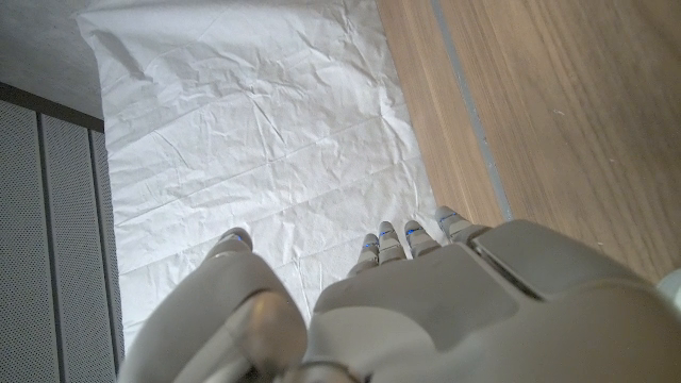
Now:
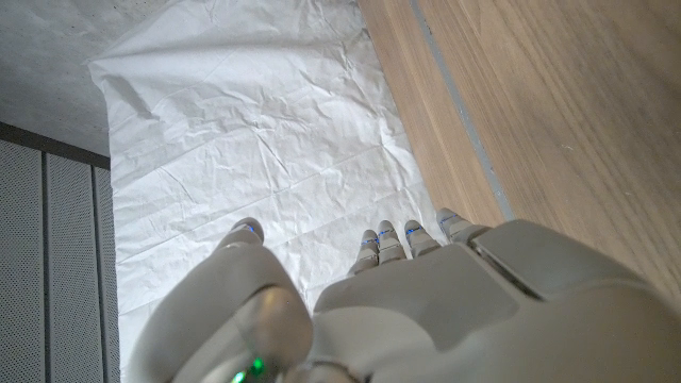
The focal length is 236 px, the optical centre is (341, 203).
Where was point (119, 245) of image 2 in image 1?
[117, 208]
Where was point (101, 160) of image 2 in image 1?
[97, 123]
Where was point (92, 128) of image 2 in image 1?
[86, 89]
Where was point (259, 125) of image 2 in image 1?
[254, 90]
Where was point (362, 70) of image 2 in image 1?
[363, 33]
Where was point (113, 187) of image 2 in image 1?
[108, 150]
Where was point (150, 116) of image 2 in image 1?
[143, 77]
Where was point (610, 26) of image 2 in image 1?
out of view
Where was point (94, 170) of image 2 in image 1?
[91, 134]
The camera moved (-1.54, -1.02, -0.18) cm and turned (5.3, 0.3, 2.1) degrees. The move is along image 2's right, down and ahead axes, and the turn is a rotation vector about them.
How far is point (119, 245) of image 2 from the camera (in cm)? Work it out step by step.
Match in image 1: (117, 208)
Lens distortion: small
With the camera's turn undone = (117, 208) rotated by (-5.3, -0.3, -2.1) degrees = (114, 238)
Parallax in y = 238 - 245 = -7 px, too small to triangulate
Estimated depth ~ 64.4 cm
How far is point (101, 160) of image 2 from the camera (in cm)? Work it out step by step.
Match in image 1: (97, 123)
Lens distortion: small
With the camera's turn undone = (97, 123) rotated by (-5.3, -0.3, -2.1) degrees = (98, 155)
Parallax in y = 155 - 160 = -5 px, too small to triangulate
Estimated depth ~ 140.3 cm
